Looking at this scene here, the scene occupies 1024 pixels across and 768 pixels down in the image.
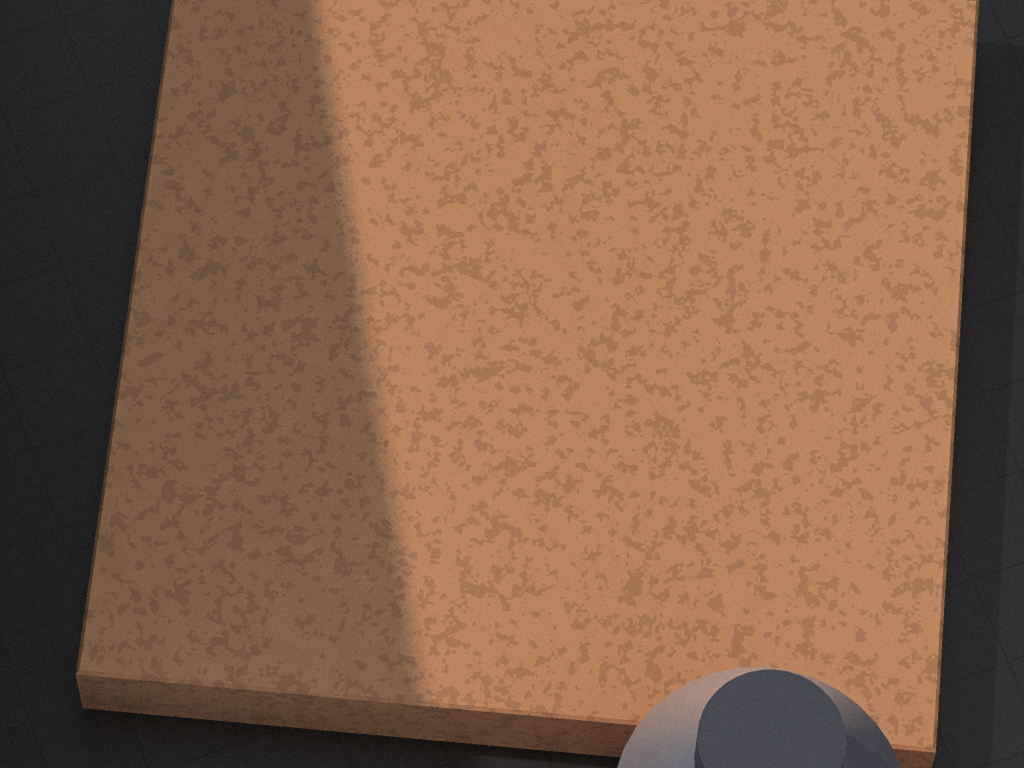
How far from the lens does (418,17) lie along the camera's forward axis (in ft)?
3.640

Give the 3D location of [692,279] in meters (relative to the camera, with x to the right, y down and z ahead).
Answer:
(0.043, -0.025, 1.081)

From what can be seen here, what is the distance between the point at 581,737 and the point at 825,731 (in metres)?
0.133

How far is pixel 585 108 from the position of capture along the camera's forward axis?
1.100 m

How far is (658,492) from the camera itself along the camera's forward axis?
105.8 centimetres

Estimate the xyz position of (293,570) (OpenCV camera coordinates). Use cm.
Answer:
(-5.0, 4.3, 104.8)

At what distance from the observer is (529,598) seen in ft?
3.432

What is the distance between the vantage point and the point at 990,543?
1.078 meters

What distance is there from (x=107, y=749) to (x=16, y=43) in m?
0.188

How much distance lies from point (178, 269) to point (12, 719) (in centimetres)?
11.3

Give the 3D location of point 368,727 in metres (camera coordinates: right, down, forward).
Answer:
(-0.033, 0.079, 1.052)

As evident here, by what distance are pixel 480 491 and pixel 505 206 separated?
0.243ft

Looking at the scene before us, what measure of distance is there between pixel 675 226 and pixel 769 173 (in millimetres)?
27

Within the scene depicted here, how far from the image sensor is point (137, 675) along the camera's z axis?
103.7 cm

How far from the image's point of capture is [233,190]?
1.089m

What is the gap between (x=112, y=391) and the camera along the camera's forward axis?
43.01 inches

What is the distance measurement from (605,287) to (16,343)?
0.142 metres

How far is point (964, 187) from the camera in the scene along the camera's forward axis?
1.092m
